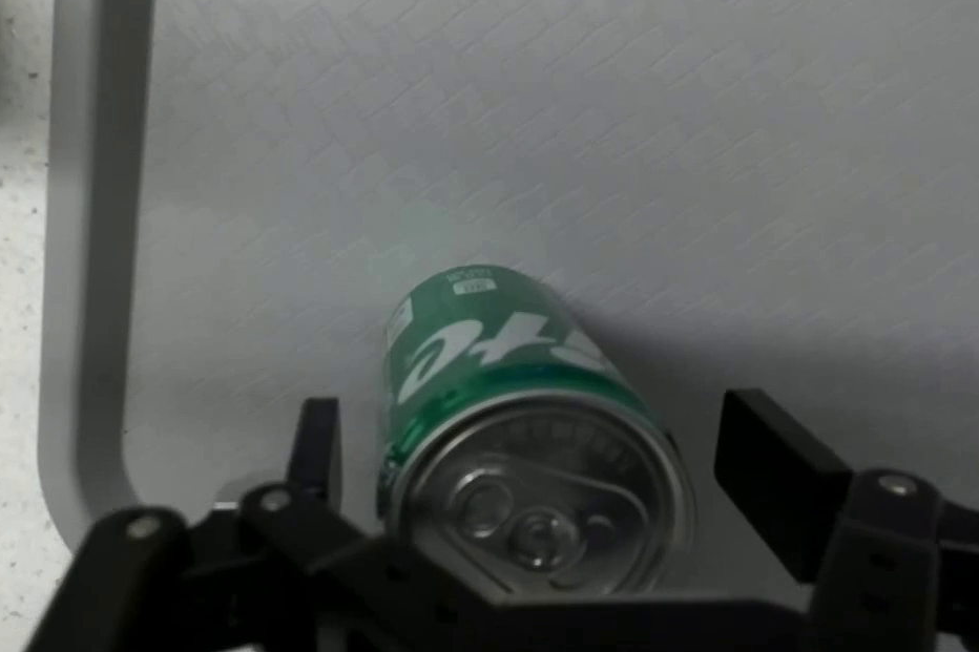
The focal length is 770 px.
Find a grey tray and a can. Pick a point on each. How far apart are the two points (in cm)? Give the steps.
Grey tray: at (743, 147), depth ~ 21.5 cm
Can: at (533, 488), depth ~ 13.4 cm
Offset across the image ~ 10.9 cm
Depth offset = 21.5 - 13.4 = 8.1 cm
Distance = sqrt(offset across the image**2 + depth offset**2) = sqrt(10.9**2 + 8.1**2) = 13.6 cm
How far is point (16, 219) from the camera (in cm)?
22.3
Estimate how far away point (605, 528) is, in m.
0.14
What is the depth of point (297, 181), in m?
0.22
